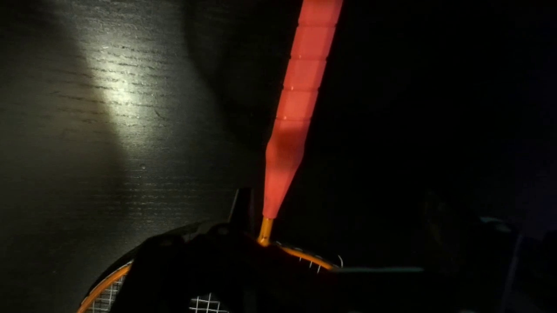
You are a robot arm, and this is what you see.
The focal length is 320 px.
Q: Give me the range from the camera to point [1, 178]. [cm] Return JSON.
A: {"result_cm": 23.1}
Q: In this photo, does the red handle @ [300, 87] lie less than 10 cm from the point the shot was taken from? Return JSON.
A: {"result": false}
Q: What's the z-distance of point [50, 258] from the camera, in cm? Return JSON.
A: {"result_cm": 25.5}
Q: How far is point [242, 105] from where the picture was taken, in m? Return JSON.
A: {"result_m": 0.225}
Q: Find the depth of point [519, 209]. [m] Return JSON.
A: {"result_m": 0.273}
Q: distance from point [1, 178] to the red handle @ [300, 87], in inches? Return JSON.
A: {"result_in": 8.9}
